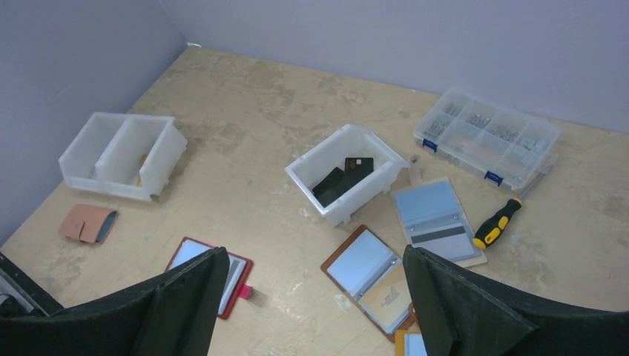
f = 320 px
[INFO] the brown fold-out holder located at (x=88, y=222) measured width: 7.7 centimetres
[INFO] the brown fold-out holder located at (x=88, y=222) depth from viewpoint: 66.6 centimetres
